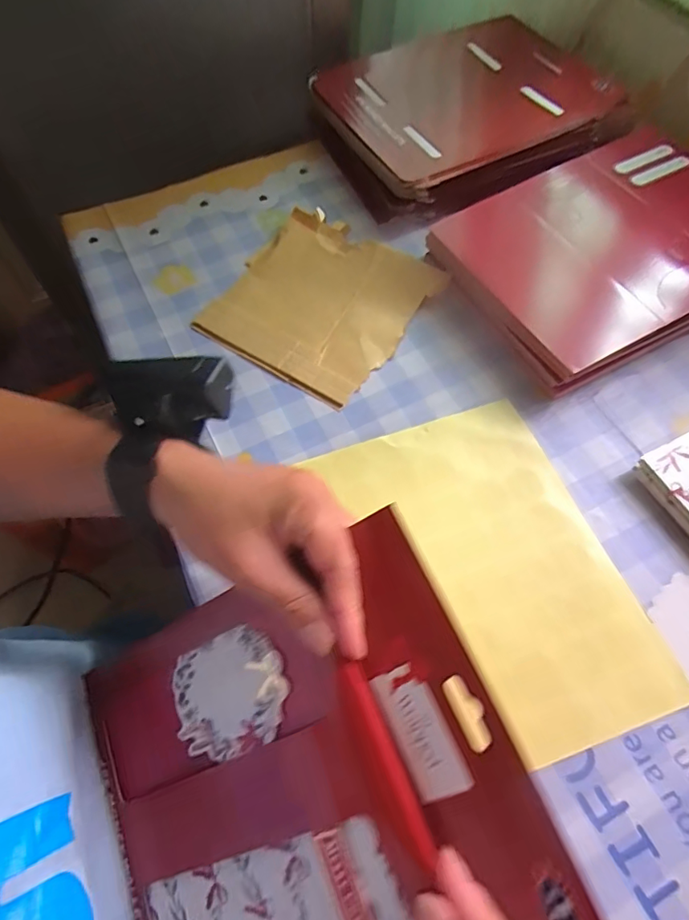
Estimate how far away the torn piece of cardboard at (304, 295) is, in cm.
42.1
